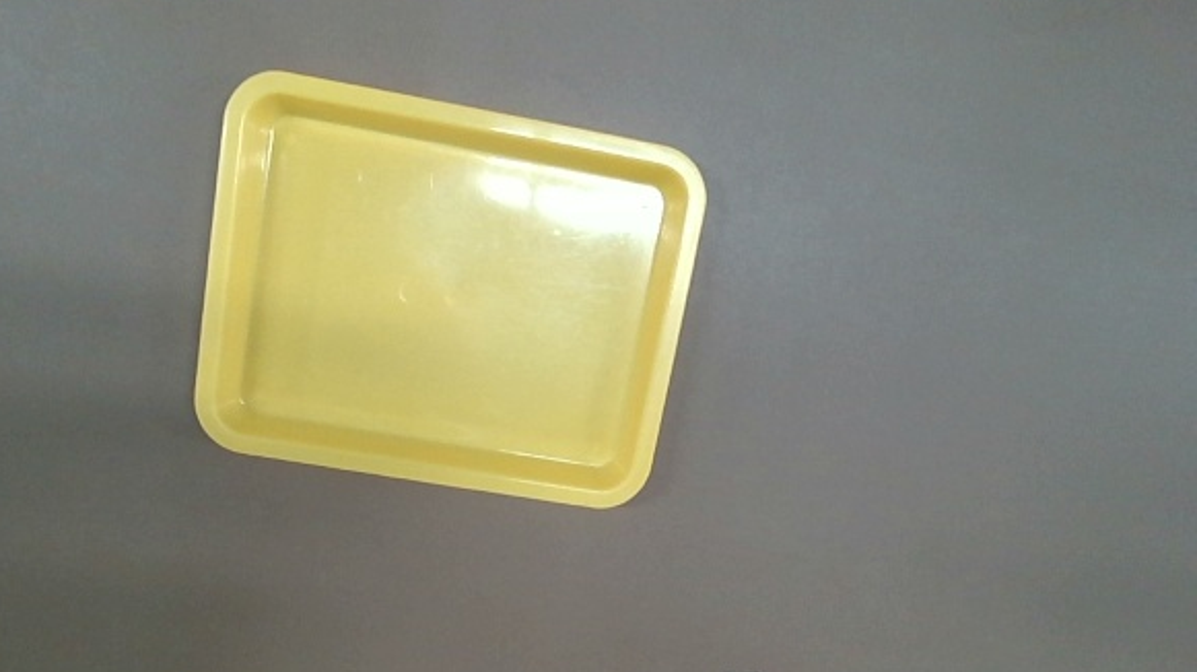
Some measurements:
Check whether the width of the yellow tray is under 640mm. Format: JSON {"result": true}
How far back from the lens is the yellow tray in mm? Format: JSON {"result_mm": 586}
